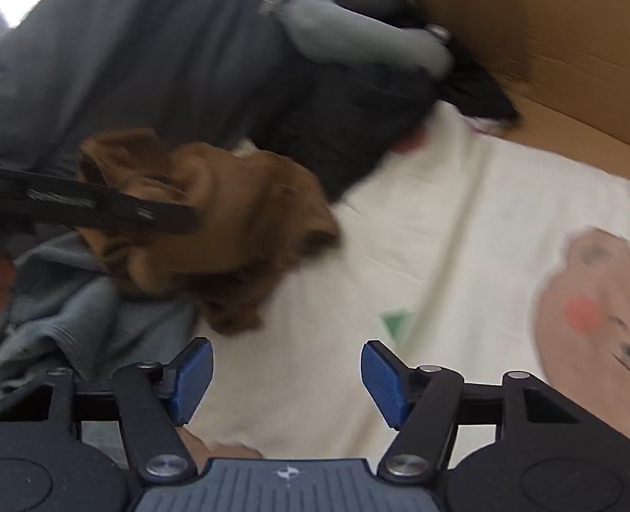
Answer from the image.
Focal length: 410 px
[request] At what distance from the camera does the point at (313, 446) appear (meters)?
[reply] The camera is 0.308 m from the point at (313, 446).
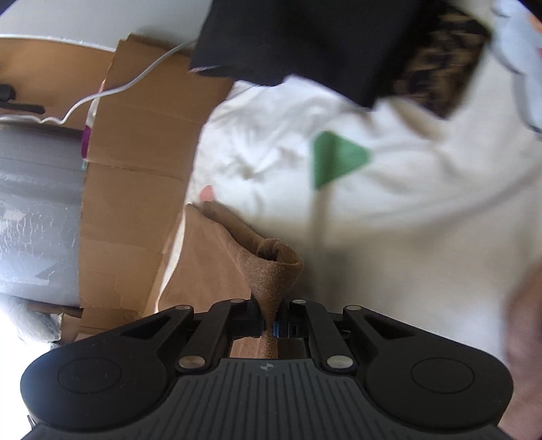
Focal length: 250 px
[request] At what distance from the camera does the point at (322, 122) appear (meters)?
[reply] The camera is 0.192 m from the point at (322, 122).
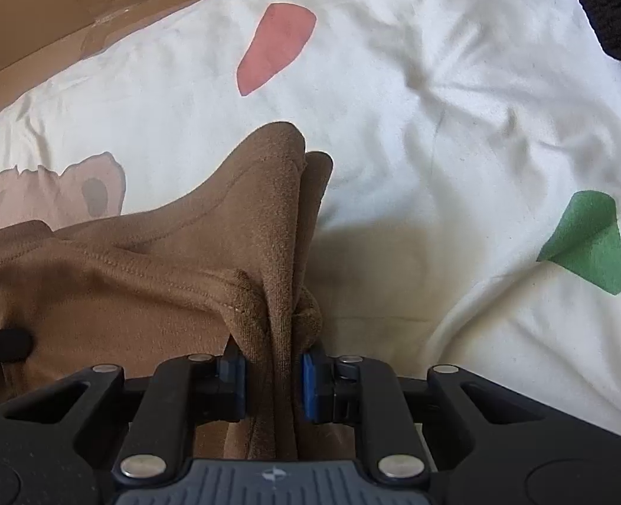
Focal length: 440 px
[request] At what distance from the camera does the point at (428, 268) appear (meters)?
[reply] The camera is 0.196 m from the point at (428, 268).
